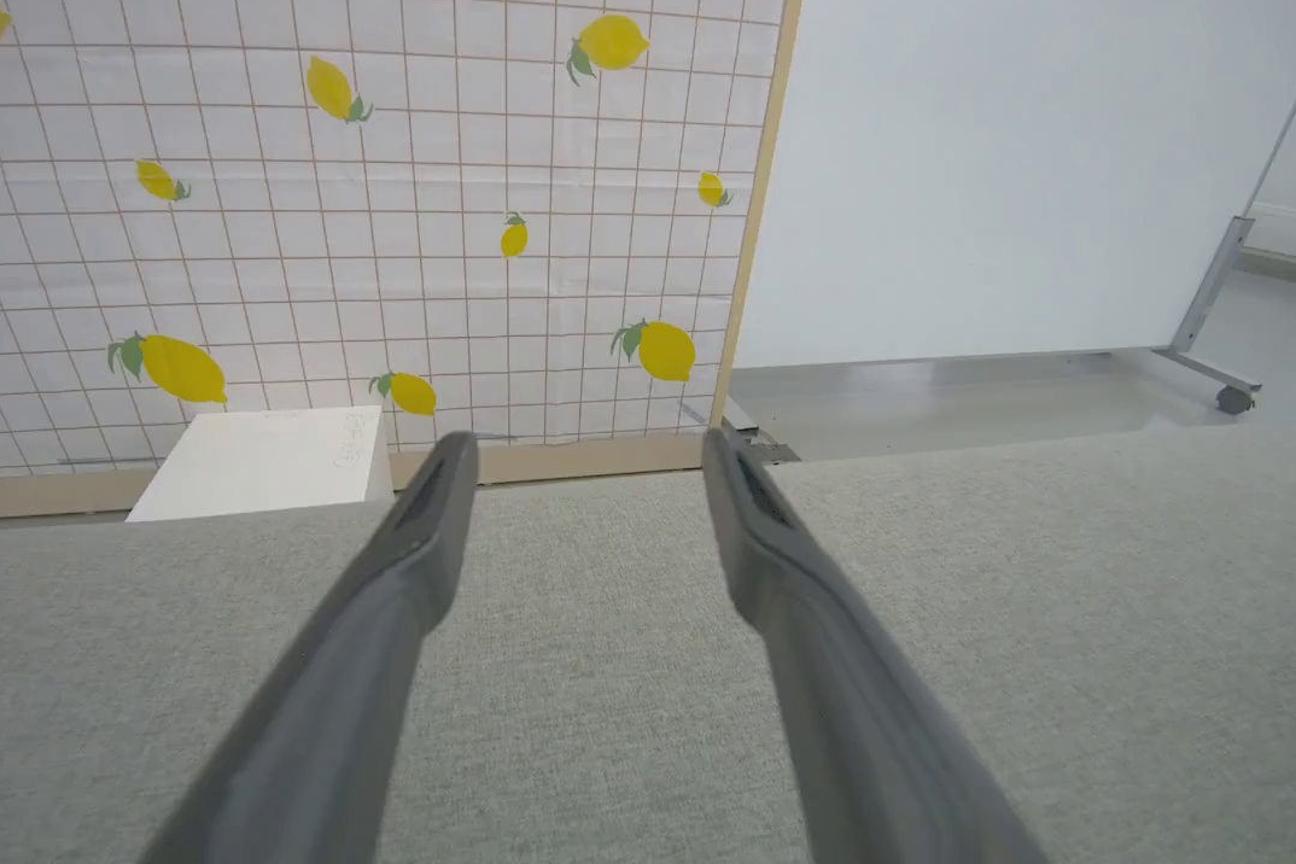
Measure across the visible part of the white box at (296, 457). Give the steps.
Real size ≈ 23.8 cm
Edges: (159, 469), (384, 450)
Apparent size = sqrt((384 - 159)^2 + (469 - 450)^2) = 226 px
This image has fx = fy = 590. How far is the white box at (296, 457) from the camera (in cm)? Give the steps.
Distance = focal length * real size / apparent size = 590 * 23.8 / 226 = 62.1 cm
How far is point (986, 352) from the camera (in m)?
1.16
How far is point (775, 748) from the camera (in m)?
0.16
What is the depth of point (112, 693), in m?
0.17
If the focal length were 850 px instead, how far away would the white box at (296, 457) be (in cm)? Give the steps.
Distance = focal length * real size / apparent size = 850 * 23.8 / 226 = 89.5 cm
